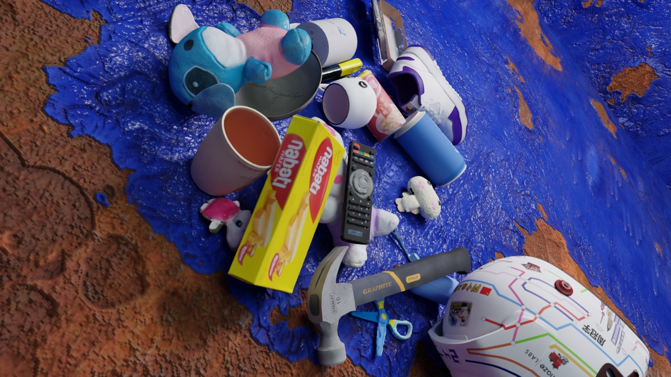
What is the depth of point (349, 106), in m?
0.811
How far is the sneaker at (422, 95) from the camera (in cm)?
103.1
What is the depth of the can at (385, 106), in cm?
90.6
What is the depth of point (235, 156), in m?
0.565
